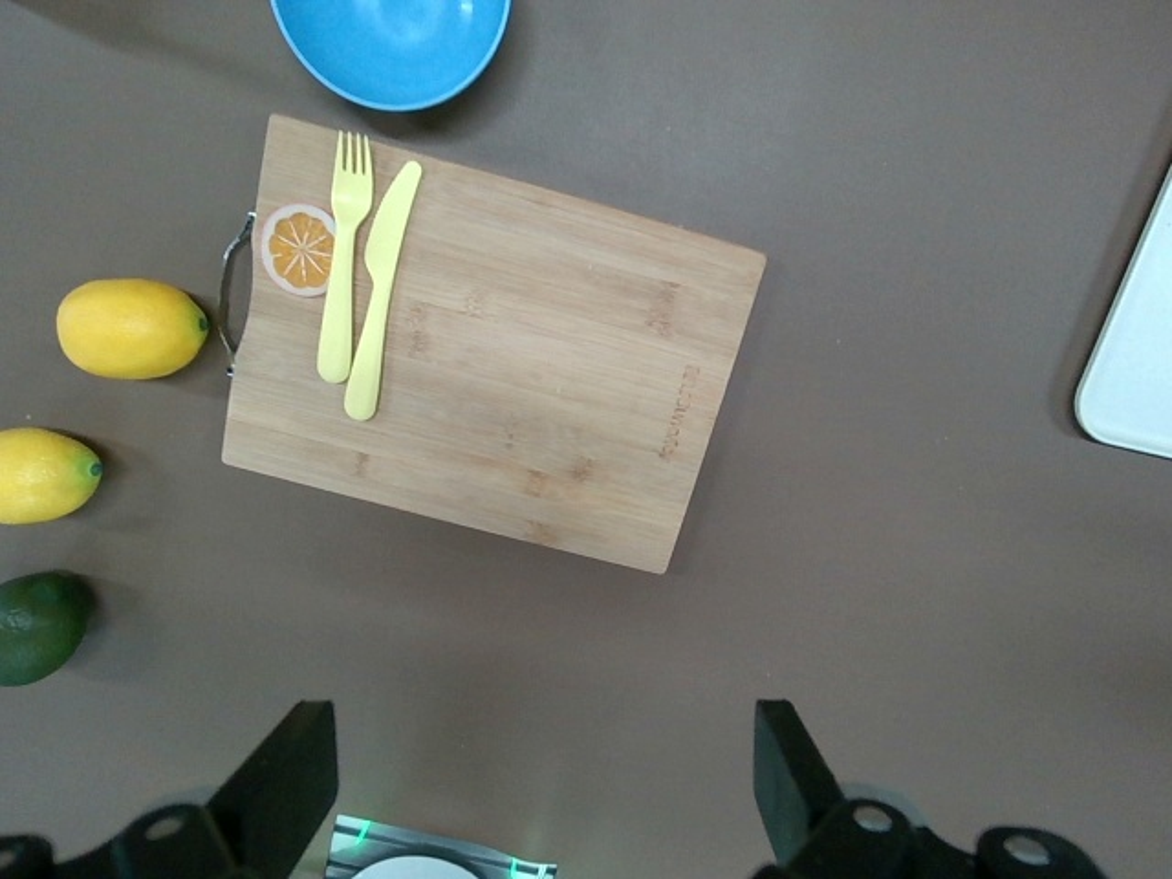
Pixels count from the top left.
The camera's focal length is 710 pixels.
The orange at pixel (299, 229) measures 4.5 centimeters across.
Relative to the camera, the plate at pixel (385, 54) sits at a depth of 42.8 centimeters.
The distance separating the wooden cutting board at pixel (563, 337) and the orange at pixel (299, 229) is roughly 18.3 centimeters.
